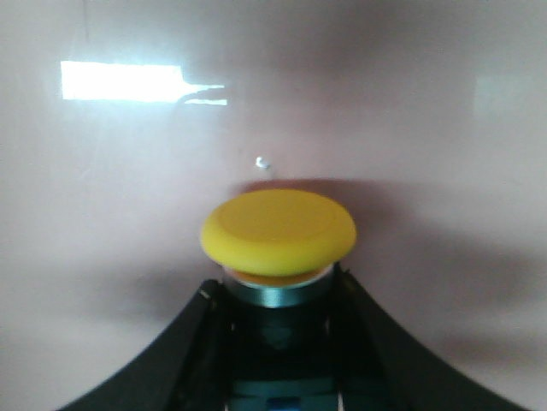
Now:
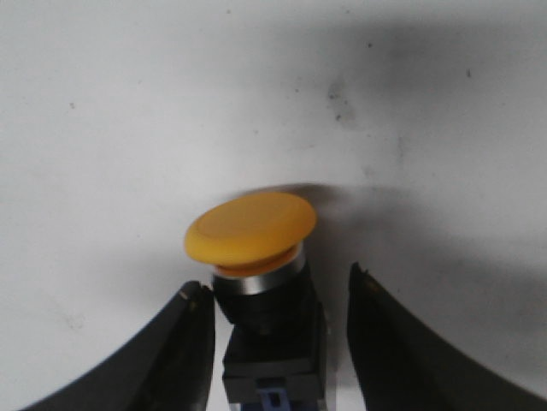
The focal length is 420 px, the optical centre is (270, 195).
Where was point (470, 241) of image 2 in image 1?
out of view
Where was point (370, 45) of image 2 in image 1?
out of view
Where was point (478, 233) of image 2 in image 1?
out of view
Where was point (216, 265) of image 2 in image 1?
moved
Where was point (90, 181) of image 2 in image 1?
out of view
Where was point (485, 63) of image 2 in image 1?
out of view
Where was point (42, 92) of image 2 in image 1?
out of view
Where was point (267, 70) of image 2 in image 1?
out of view
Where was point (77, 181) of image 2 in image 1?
out of view
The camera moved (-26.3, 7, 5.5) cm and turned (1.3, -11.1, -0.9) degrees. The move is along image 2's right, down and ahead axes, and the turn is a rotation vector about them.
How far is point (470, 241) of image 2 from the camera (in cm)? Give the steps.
Match in image 1: out of view, so can't triangulate
Depth by eye ~ 13.6 cm
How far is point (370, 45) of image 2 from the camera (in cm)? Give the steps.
Match in image 1: out of view, so can't triangulate
Depth by eye ~ 12.7 cm
